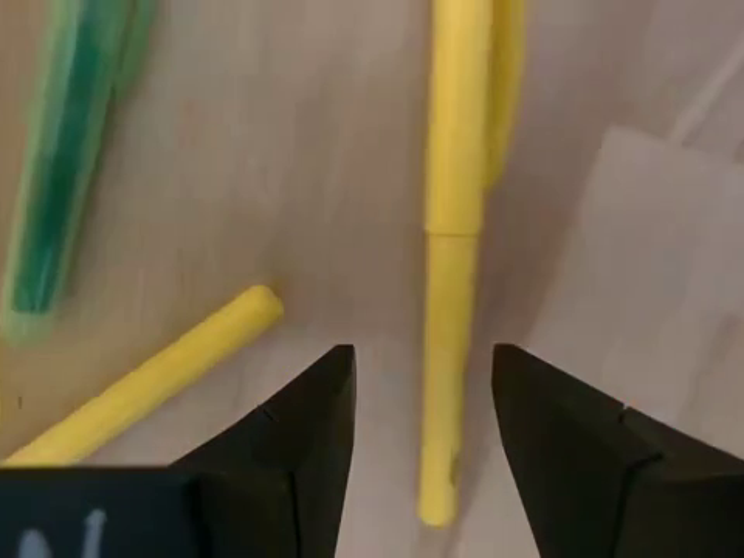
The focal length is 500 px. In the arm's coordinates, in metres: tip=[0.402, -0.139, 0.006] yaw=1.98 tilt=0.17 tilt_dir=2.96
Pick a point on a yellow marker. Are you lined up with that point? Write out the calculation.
Yellow marker: at (447, 265)
Going straight down, the gripper lands at: (423, 358)
Error right in the image ≈ 0.005 m
Error up in the image ≈ 0.023 m
Image right, in the arm's axes = (cos(yaw), sin(yaw)) = (cos(1.98), sin(1.98)) = (-0.398, 0.917)
Image up, in the arm's axes = (-sin(yaw), cos(yaw)) = (-0.917, -0.398)
Move = error right × image right + error up × image up = 0.005 × (-0.398, 0.917) + 0.023 × (-0.917, -0.398) = (-0.023, -0.005) m
New position = tip + move = (0.402, -0.139) + (-0.023, -0.005) = (0.379, -0.144) m
Distance to move = √((-0.023)² + (-0.005)²) = 0.024 m
Lined up (within 0.02 m)? 0.024 ≥ 0.02, so no
